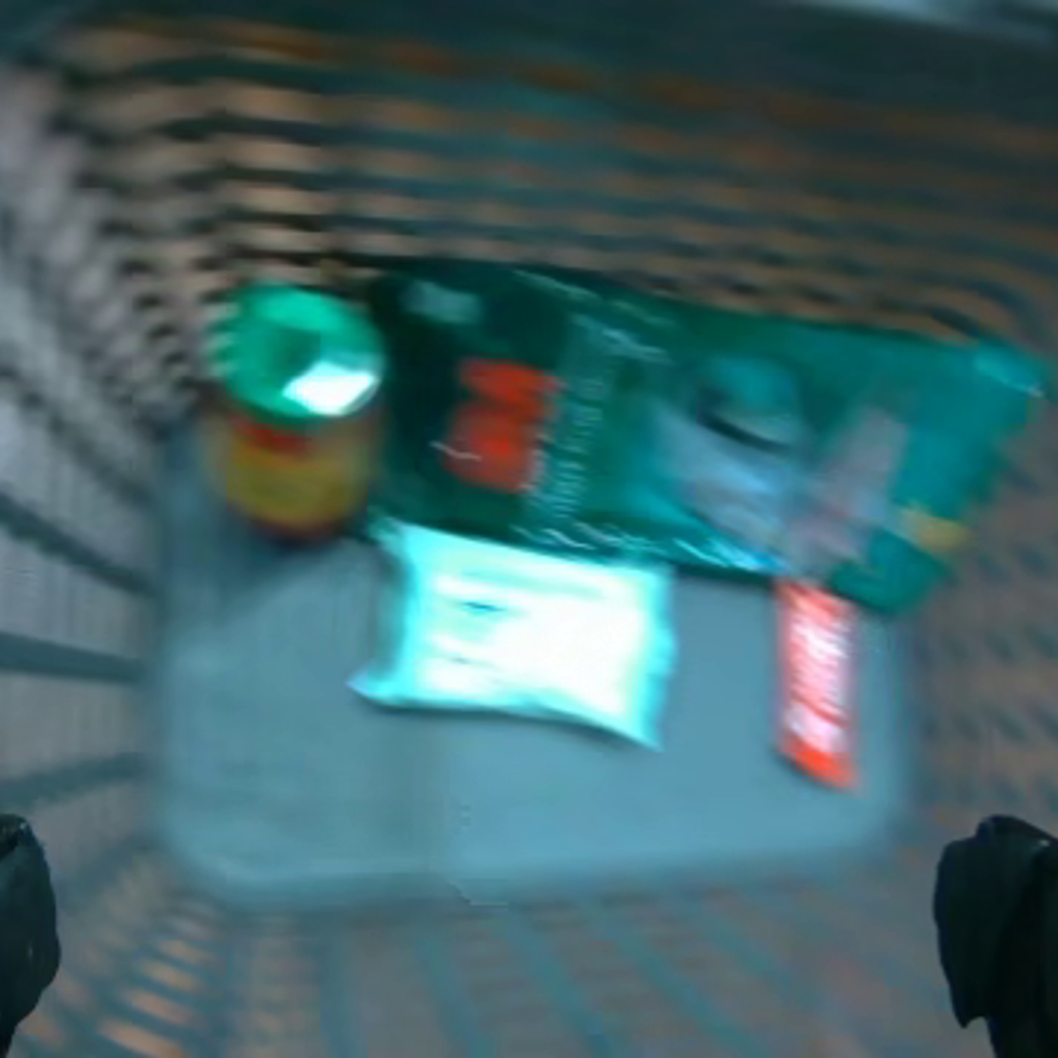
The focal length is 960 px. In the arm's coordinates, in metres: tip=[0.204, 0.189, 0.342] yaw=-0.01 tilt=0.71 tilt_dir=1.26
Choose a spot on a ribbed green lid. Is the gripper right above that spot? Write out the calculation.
Ribbed green lid: at (304, 371)
Spot straight below the gripper: (316, 768)
Offset right in the picture ≈ -0.018 m
Offset up in the picture ≈ 0.127 m
Picture right, in the arm's axes = (cos(yaw), sin(yaw)) = (cos(-0.01), sin(-0.01)) = (1.000, -0.010)
Picture up, in the arm's axes = (-sin(yaw), cos(yaw)) = (0.010, 1.000)
Move = offset right * picture right + offset up * picture up = -0.018 * (1.000, -0.010) + 0.127 * (0.010, 1.000) = (-0.017, 0.127) m
Goal = tip + move = (0.204, 0.189) + (-0.017, 0.127) = (0.187, 0.316) m
Length of the move = sqrt((-0.017)^2 + 0.127^2) = 0.128 m
Lined up (within 0.02 m)? 0.128 >= 0.02, so no
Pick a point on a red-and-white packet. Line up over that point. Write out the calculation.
Red-and-white packet: at (812, 615)
Spot straight below the gripper: (316, 768)
Offset right in the picture ≈ 0.229 m
Offset up in the picture ≈ 0.074 m
Picture right, in the arm's axes = (cos(yaw), sin(yaw)) = (cos(-0.01), sin(-0.01)) = (1.000, -0.010)
Picture up, in the arm's axes = (-sin(yaw), cos(yaw)) = (0.010, 1.000)
Move = offset right * picture right + offset up * picture up = 0.229 * (1.000, -0.010) + 0.074 * (0.010, 1.000) = (0.230, 0.072) m
Goal = tip + move = (0.204, 0.189) + (0.230, 0.072) = (0.434, 0.261) m
Length of the move = sqrt(0.230^2 + 0.072^2) = 0.241 m
Lined up before moving (within 0.02 m)? 0.241 >= 0.02, so no
